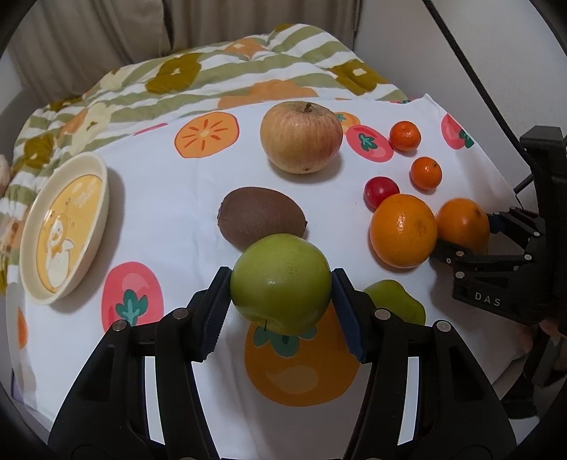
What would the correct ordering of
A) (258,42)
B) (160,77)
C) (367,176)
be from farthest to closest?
(258,42)
(160,77)
(367,176)

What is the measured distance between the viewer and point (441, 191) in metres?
0.202

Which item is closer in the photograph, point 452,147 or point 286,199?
point 286,199

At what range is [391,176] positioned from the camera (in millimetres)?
210

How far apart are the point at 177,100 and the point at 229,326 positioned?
0.694m

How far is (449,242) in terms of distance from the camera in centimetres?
14.1

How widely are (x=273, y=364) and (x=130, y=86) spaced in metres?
1.059

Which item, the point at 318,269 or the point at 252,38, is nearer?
the point at 318,269

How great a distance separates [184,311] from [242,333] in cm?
8.1

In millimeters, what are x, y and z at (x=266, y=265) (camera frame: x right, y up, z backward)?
(-7, -22, -96)

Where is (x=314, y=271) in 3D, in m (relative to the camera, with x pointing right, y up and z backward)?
(0.015, -0.026, -0.101)

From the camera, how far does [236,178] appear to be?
205 millimetres

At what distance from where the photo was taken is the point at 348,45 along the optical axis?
971mm

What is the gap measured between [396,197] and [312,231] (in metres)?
0.073

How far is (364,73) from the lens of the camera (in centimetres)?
60.1

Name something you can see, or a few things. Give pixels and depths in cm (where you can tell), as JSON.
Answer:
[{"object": "green apple", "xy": [279, 279], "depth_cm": 9.3}, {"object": "orange", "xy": [403, 230], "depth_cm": 13.4}, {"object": "kiwi", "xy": [261, 217], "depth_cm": 14.8}, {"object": "bowl", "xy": [63, 228]}, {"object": "tomato", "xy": [381, 191], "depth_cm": 17.3}, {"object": "cloth", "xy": [170, 197], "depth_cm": 19.4}]

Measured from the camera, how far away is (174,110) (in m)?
0.554

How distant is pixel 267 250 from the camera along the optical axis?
0.102 m
